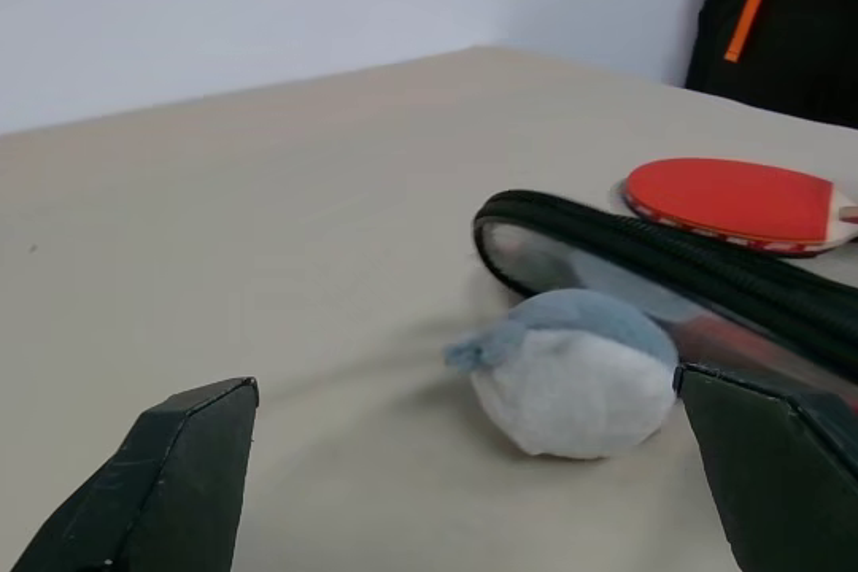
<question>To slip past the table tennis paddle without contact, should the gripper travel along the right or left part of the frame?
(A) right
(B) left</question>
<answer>(B)</answer>
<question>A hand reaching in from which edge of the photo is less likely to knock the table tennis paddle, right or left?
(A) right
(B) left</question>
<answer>(B)</answer>
